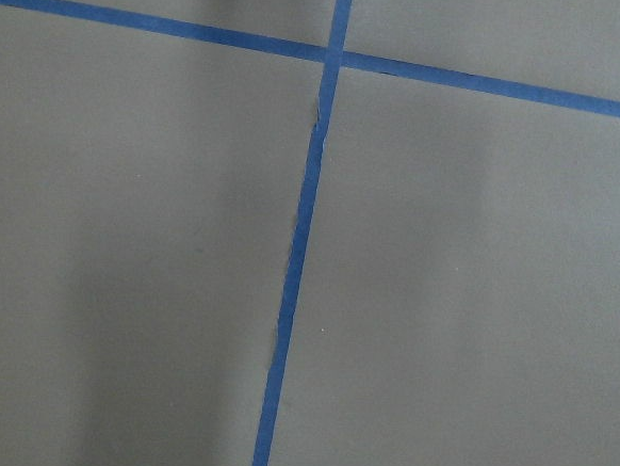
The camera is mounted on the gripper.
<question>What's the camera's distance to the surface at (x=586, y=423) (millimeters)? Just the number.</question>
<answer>328</answer>
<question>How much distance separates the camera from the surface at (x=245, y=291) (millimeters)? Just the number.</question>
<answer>321</answer>
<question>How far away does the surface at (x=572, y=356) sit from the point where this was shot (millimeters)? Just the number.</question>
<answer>328</answer>
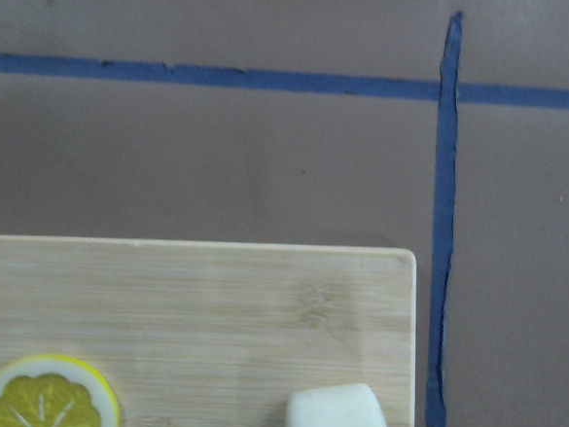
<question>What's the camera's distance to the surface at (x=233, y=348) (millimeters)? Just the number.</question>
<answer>189</answer>
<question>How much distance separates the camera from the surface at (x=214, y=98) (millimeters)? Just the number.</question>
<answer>212</answer>
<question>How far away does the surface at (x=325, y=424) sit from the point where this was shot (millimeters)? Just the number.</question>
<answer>167</answer>
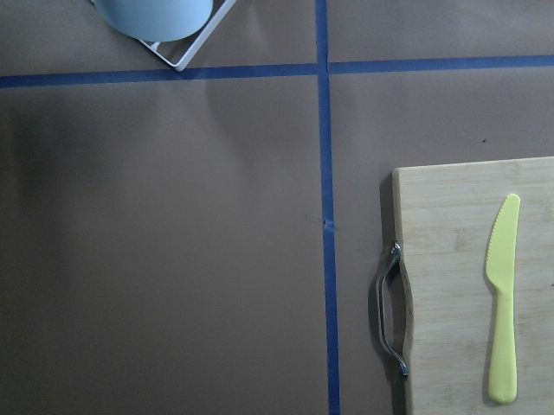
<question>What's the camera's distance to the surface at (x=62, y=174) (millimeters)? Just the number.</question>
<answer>340</answer>
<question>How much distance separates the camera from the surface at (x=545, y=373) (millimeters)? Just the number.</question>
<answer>332</answer>
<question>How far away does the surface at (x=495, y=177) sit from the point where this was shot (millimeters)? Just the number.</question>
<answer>330</answer>
